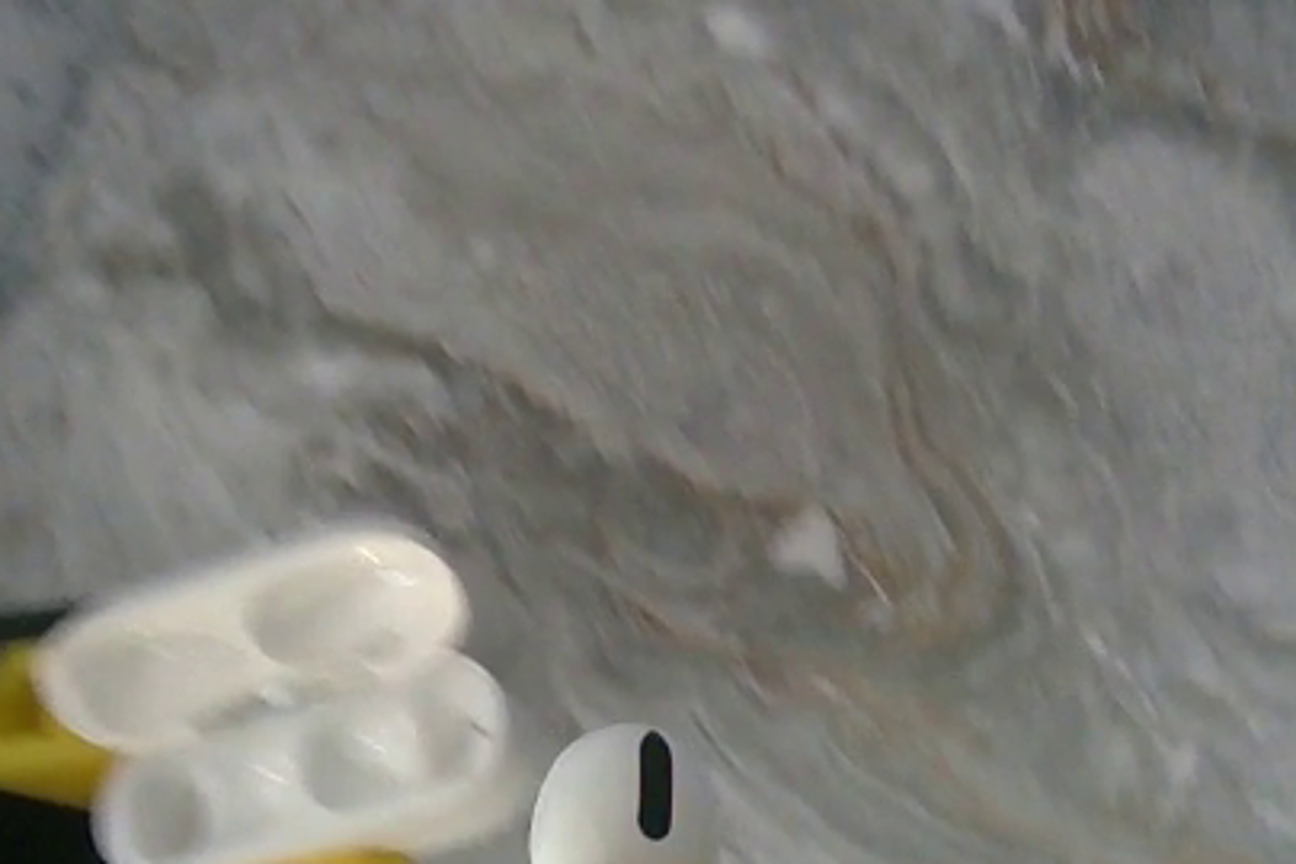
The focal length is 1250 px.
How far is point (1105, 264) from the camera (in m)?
0.302
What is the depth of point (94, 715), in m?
0.172
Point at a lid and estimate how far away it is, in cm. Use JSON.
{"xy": [344, 609], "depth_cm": 17.1}
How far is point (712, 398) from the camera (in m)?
0.361
